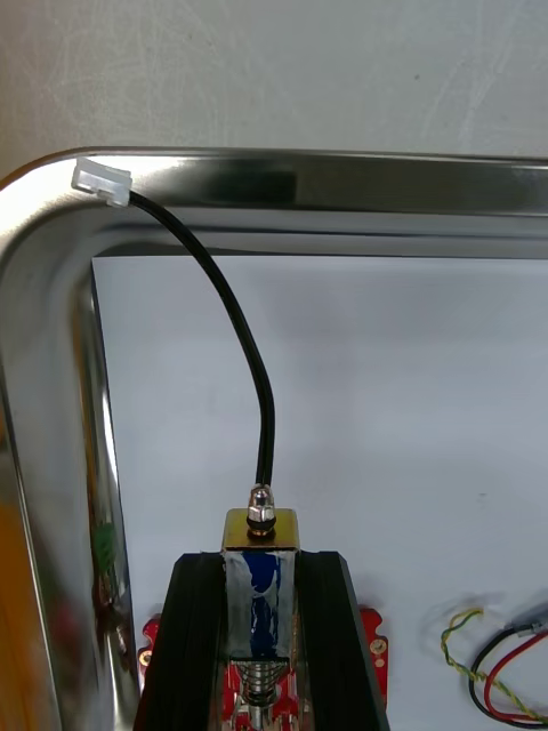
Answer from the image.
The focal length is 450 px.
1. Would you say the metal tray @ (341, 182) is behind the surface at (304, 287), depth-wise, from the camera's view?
no
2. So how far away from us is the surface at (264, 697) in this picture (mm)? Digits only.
99
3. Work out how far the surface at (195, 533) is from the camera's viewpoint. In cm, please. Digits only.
15.1
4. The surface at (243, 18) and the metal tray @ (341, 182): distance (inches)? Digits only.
2.2
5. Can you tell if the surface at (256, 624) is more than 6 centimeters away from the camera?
yes
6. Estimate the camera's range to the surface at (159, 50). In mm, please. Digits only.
110
